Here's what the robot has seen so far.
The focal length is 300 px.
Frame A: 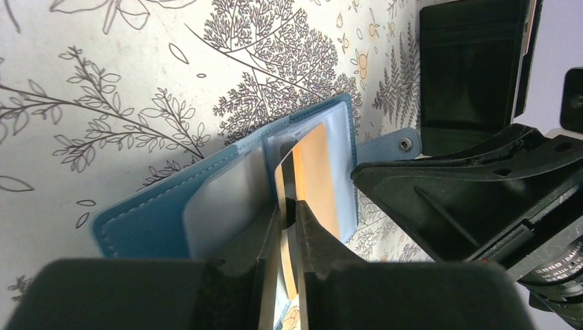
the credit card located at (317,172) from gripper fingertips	0.028 m
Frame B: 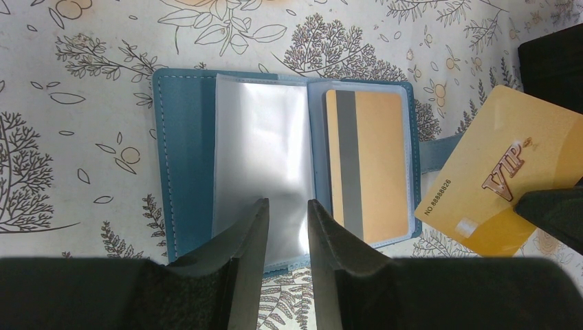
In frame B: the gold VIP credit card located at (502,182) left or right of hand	right
